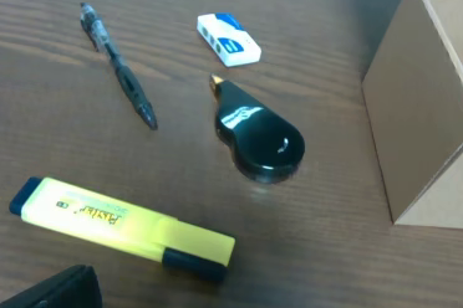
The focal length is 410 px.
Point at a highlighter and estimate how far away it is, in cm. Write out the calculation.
Position in the image: (52, 204)
Edges: (17, 193), (228, 261)
Size in the image = sqrt((228 - 17)**2 + (261 - 193)**2) = 222 px
Real size ~ 11.5 cm
Distance = focal length * real size / size in the image = 410 * 11.5 / 222 = 21.2 cm
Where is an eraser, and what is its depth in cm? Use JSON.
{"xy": [230, 41], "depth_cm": 31.7}
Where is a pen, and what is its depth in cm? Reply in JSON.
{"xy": [92, 24], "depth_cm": 30.7}
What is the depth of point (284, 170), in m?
0.25
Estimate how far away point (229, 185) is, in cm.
25.4
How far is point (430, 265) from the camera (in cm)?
24.9
